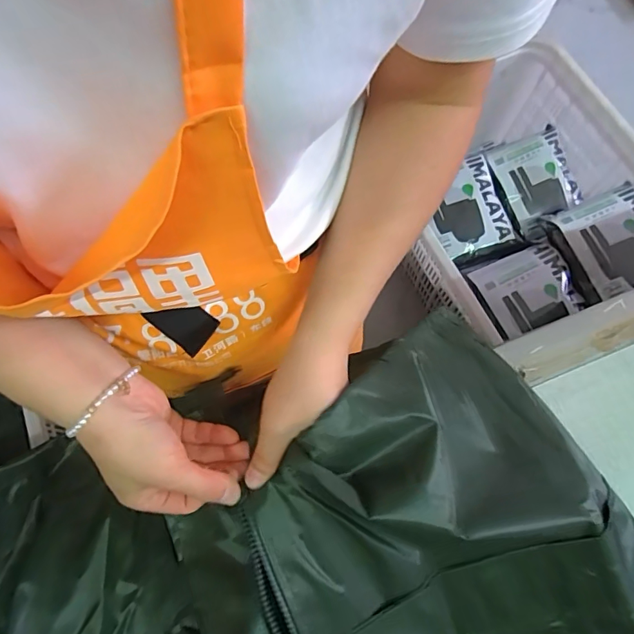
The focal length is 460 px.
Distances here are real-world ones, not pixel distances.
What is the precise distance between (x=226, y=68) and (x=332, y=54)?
43 millimetres

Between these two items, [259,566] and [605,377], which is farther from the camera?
[605,377]

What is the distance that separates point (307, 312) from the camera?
314 mm

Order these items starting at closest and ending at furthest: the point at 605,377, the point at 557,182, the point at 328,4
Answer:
the point at 328,4 → the point at 605,377 → the point at 557,182

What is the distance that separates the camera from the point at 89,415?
0.268 meters

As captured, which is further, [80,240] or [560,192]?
[560,192]

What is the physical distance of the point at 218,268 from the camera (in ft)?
0.846

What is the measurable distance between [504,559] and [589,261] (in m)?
0.879

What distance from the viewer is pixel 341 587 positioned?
0.311m

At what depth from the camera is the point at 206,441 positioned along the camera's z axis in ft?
1.116

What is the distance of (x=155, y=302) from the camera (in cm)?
27.3

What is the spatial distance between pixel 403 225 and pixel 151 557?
0.326 meters

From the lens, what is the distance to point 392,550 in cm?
32.2

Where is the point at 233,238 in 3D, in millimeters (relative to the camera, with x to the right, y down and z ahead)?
(-44, -41, 238)

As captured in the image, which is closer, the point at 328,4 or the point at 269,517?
the point at 328,4

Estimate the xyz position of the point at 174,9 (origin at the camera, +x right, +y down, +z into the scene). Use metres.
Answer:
(-0.046, -0.100, 0.148)

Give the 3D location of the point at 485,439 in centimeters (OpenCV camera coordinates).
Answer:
(12.9, 9.4, 34.9)

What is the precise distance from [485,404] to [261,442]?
0.190 metres

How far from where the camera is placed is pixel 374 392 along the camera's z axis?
0.313m

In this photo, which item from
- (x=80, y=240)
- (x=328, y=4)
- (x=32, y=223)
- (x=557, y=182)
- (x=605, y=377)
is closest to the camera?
(x=328, y=4)

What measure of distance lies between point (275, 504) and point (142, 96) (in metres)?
0.259

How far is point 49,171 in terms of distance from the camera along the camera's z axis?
189 mm

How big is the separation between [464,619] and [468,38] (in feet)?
1.259
